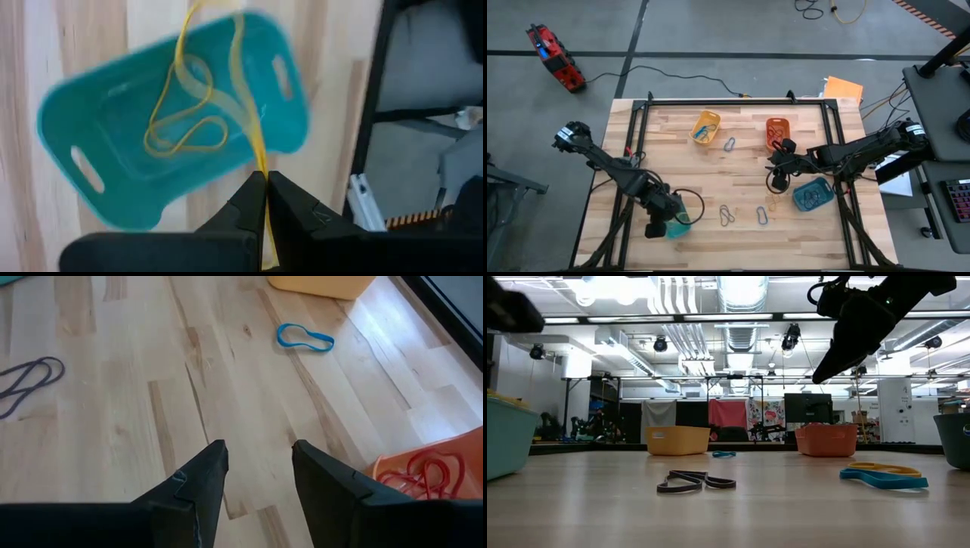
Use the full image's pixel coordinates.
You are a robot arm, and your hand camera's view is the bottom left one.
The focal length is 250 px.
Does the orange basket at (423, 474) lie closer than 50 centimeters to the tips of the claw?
yep
